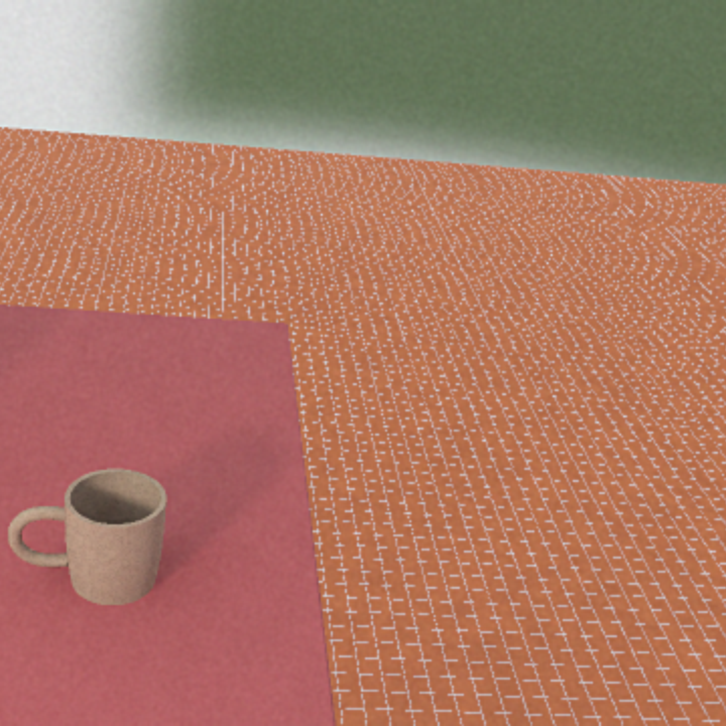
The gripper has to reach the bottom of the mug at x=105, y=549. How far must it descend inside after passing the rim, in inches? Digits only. 2.7
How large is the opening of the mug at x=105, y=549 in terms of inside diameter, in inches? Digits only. 2.6
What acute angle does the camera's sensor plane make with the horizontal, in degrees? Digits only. 63
